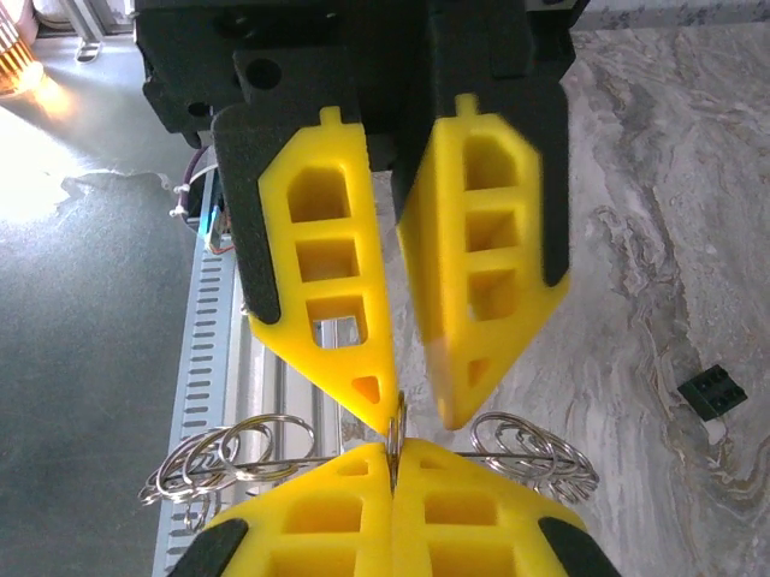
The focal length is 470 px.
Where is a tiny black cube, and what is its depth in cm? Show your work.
Location: (712, 393)
Opposite edges: (692, 406), (732, 379)
Size in pixels = sqrt((732 - 692)**2 + (406 - 379)**2) = 48 px
Physical size ~ 3.6 cm
Depth = focal length * physical size / size in pixels = 470 * 3.6 / 48 = 35.2 cm
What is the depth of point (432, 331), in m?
0.11
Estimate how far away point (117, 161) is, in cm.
50.0
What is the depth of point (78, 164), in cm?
49.8
